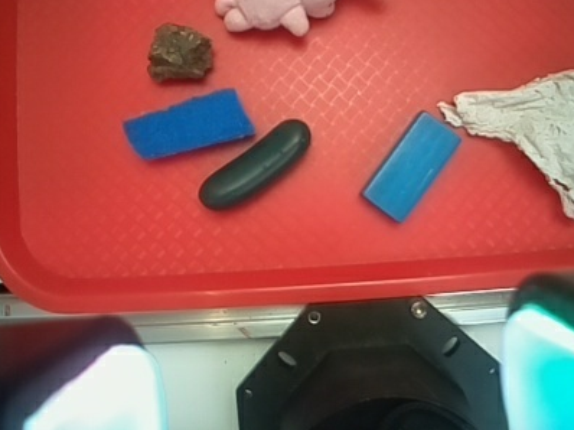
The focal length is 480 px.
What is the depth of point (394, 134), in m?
0.28
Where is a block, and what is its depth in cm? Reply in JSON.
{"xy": [410, 166], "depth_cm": 26.9}
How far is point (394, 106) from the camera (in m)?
0.29
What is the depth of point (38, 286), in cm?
26.6
